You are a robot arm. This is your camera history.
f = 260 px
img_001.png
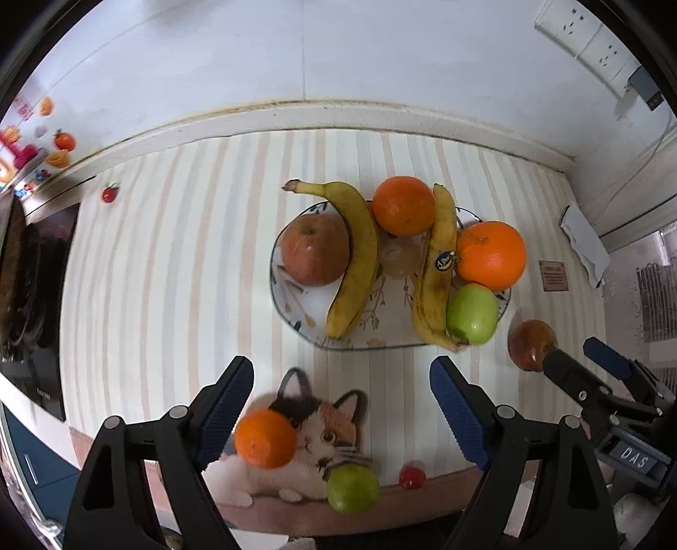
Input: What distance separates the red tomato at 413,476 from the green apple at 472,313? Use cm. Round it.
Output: 19
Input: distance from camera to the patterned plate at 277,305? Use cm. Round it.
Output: 24
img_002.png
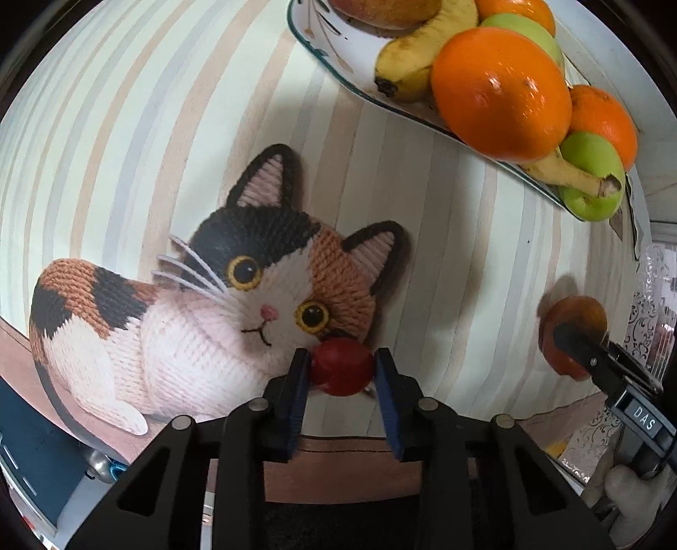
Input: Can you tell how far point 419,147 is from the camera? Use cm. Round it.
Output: 12
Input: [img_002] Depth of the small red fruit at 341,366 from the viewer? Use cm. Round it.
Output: 11
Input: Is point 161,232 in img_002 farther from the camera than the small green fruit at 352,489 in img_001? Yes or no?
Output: no
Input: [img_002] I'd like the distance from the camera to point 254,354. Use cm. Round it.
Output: 12
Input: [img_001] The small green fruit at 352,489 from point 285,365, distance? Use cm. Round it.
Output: 15
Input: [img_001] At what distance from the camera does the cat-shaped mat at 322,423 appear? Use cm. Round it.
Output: 25
